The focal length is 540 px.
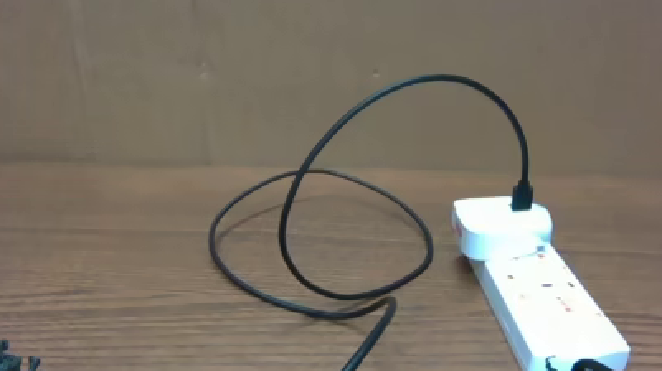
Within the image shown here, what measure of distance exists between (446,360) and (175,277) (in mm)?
220

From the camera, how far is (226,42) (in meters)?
0.58

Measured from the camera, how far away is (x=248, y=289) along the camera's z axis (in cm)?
41.3

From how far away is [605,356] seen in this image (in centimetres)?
32.7

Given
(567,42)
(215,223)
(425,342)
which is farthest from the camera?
(567,42)

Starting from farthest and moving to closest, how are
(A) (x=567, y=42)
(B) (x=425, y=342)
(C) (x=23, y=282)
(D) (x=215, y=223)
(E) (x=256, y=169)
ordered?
(E) (x=256, y=169) → (A) (x=567, y=42) → (D) (x=215, y=223) → (C) (x=23, y=282) → (B) (x=425, y=342)

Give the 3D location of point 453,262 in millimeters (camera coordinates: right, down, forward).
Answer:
(102, 65, 456)

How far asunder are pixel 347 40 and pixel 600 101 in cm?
28.0

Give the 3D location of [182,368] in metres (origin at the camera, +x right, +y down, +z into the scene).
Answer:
(-0.096, 0.119, 0.341)

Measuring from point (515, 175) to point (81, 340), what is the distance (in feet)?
1.54

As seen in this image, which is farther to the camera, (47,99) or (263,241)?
(47,99)

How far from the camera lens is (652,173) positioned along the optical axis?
0.62m

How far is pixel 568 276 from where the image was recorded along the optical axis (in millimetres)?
401

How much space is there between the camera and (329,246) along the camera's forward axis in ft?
1.56

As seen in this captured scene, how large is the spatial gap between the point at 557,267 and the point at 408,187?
208mm

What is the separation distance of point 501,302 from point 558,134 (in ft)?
0.98

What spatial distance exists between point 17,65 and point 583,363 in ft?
2.24

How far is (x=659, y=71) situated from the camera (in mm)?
571

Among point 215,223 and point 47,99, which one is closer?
point 215,223

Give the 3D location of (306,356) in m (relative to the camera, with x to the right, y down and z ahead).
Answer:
(-0.017, 0.114, 0.354)

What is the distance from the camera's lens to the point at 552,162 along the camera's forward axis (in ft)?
2.04

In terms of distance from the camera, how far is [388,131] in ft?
2.02

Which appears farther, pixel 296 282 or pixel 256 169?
pixel 256 169
